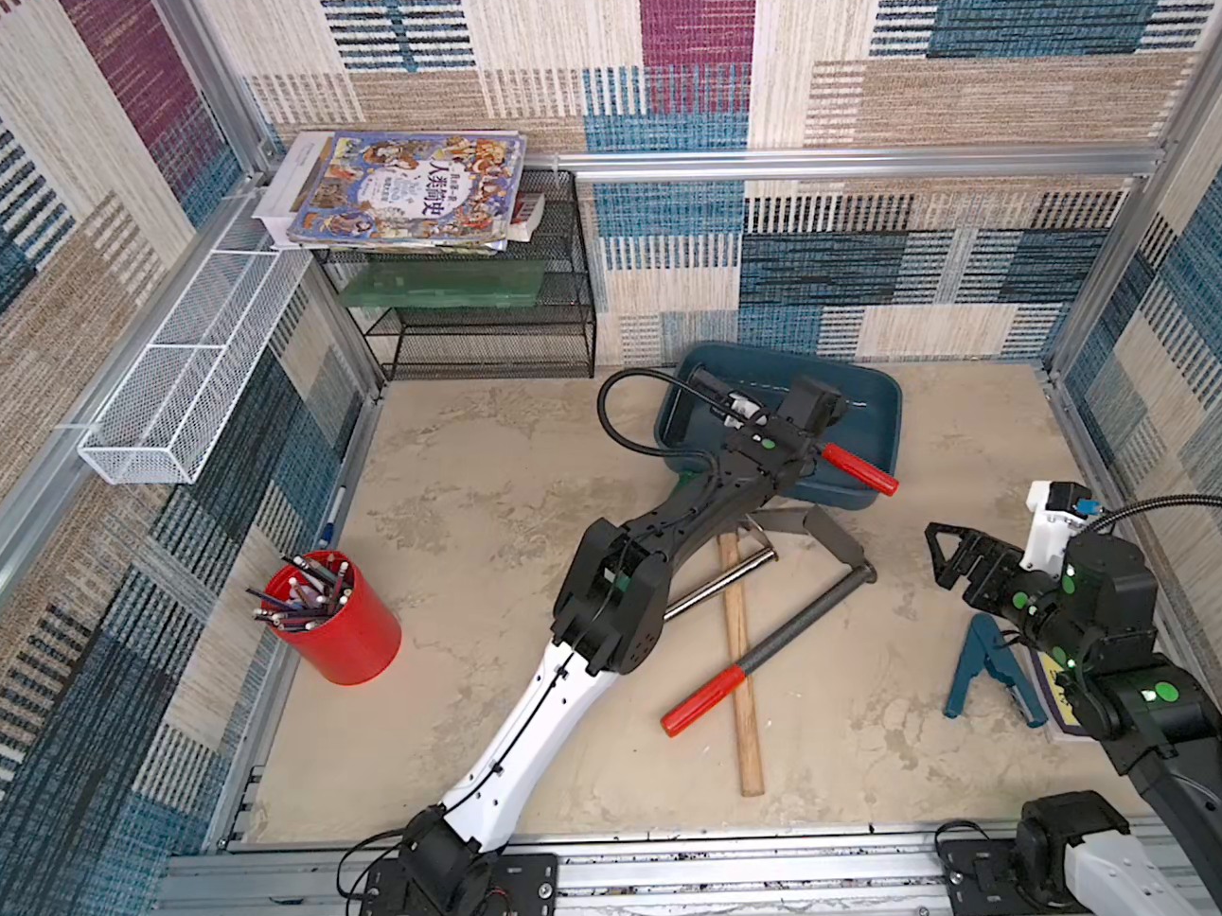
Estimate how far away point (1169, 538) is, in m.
1.013
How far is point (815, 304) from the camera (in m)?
1.184
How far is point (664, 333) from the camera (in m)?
1.218
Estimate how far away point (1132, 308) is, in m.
1.076
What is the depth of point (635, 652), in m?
0.671
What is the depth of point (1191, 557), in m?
0.968
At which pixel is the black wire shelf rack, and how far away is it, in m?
(541, 341), 1.216 m
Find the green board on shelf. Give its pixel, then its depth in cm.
(381, 282), 101.2 cm
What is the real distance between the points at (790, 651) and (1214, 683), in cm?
55.1
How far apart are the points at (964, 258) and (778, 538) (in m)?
0.528
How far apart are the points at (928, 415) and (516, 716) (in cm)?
82.8
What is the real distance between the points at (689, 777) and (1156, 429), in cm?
80.9
